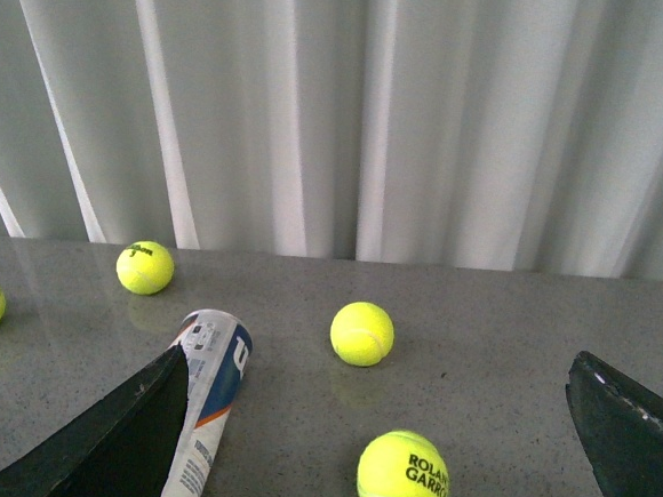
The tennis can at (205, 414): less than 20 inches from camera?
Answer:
Yes
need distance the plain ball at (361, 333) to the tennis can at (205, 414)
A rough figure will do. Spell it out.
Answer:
Seven inches
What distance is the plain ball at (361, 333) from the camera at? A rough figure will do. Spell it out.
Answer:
Eighteen inches
